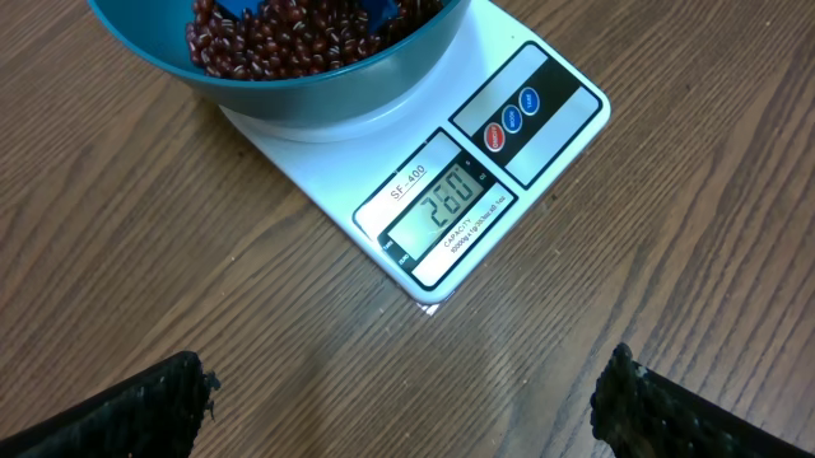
Estimate how far from the lens the scale at pixel (333, 167) is. Give it in centimeters.
21.6
In this picture, the scale at pixel (333, 167) is left of the gripper or right?
left
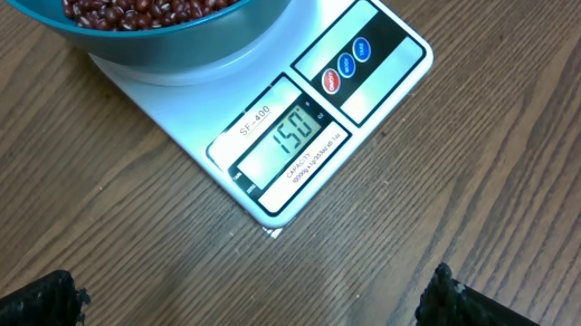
Estimate how far from the lens the bowl at pixel (177, 30) is. Give it in centimeters.
13.6
In this picture, the bowl at pixel (177, 30) is left of the gripper or right?
left
